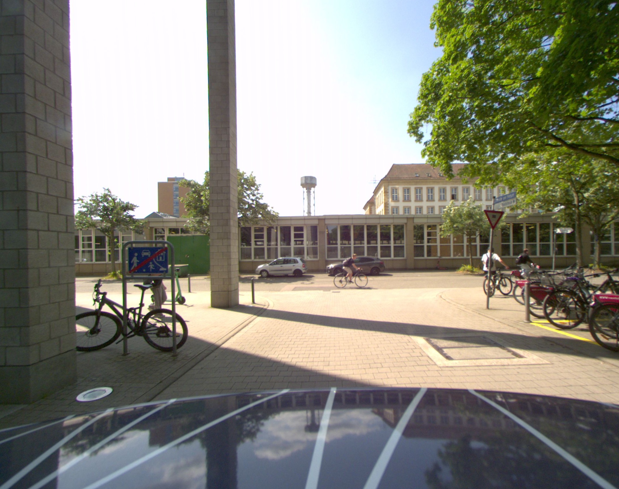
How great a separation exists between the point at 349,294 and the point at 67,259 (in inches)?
402

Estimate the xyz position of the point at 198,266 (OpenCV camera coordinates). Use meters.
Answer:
(-9.65, 1.97, 24.82)

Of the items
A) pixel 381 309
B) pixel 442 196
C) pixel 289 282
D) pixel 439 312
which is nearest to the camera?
pixel 439 312

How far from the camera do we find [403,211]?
6088 centimetres

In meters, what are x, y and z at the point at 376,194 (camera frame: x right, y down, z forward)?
(19.04, -13.87, 73.55)

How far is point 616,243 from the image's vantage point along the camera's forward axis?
21043mm

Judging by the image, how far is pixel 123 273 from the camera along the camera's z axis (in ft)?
14.1

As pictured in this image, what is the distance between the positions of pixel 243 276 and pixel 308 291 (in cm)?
963

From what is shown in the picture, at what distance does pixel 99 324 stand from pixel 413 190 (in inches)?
2533

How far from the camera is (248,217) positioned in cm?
2051

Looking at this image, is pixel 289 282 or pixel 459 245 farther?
pixel 459 245

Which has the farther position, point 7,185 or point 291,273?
point 291,273

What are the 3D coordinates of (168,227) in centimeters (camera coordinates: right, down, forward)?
(-1205, -146, 2464)

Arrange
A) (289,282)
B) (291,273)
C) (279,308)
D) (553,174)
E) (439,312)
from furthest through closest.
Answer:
1. (291,273)
2. (289,282)
3. (553,174)
4. (279,308)
5. (439,312)

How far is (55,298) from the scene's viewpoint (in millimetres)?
3340

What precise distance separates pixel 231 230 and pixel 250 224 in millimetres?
15534

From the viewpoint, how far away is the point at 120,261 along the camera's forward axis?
428 cm

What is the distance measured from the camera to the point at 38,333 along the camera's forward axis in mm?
3131

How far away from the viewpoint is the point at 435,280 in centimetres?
1672

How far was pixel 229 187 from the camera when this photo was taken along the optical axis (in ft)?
28.1

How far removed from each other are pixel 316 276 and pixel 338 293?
7.63m

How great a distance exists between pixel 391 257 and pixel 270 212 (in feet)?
36.1

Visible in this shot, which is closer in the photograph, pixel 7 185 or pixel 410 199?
pixel 7 185
